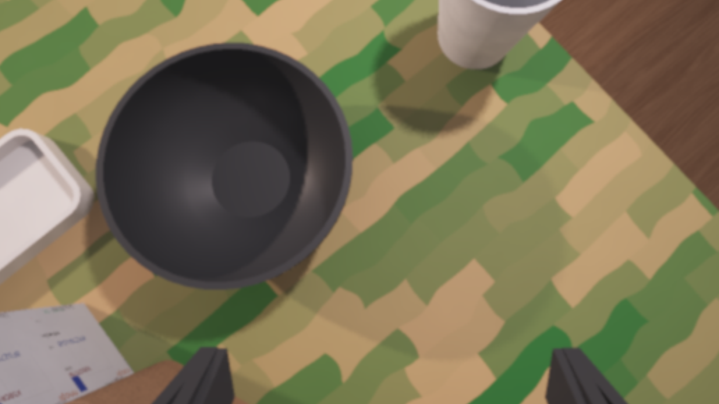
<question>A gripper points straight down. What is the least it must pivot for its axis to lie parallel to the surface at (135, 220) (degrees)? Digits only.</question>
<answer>18</answer>
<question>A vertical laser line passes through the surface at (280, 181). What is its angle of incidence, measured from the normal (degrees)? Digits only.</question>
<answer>0</answer>
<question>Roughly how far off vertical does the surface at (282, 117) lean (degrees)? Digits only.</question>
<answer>51</answer>
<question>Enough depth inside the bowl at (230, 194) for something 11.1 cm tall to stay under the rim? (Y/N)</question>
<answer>N</answer>
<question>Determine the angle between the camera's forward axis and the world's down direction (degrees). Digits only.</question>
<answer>8</answer>
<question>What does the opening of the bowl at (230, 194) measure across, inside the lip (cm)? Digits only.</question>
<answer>14.1</answer>
